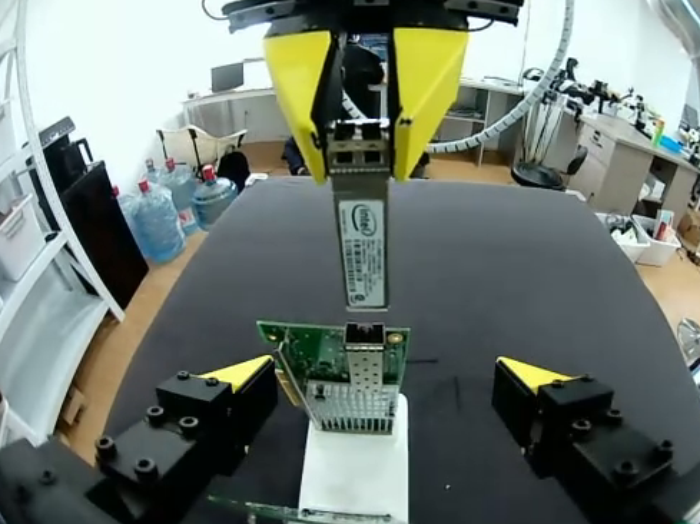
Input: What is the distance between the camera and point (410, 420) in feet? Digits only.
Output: 0.7
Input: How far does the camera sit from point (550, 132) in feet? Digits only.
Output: 5.7
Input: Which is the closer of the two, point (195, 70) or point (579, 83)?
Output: point (579, 83)
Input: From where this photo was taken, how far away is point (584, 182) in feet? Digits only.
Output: 4.7
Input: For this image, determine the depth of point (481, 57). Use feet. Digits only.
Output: 6.5
